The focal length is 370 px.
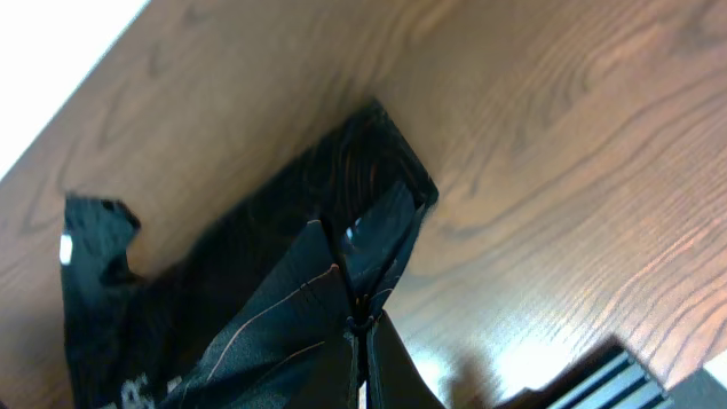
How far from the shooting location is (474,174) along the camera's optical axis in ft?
1.390

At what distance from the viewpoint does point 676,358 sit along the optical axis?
370 mm

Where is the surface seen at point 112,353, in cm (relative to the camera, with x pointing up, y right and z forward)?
(-21.2, -35.7, 52.2)

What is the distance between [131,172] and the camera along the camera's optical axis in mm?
543

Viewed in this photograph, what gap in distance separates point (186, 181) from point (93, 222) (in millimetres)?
171

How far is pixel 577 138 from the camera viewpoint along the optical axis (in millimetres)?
398

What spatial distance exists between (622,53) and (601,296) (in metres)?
0.257

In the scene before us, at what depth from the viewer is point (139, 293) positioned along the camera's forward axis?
1.727 feet

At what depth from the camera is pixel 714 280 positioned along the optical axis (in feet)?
1.194

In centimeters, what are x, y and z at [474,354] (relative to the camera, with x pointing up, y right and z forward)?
(-16.8, 12.4, 41.6)

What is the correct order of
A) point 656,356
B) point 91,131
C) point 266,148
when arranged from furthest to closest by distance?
point 91,131 → point 266,148 → point 656,356

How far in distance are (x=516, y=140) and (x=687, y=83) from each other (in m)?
0.171

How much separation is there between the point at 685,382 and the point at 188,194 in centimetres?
61.3

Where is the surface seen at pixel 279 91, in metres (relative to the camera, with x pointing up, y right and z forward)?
(0.150, -0.110, 0.488)

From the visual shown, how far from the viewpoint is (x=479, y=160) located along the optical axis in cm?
42.3

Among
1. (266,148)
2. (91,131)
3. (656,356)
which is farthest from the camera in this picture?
(91,131)

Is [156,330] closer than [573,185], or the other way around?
[573,185]

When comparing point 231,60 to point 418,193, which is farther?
point 231,60

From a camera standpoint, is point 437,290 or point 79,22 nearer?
point 437,290

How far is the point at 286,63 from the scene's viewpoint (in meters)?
0.487

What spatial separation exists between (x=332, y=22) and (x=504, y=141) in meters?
0.263

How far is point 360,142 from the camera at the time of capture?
44.3 centimetres

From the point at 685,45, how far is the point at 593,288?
10.43 inches
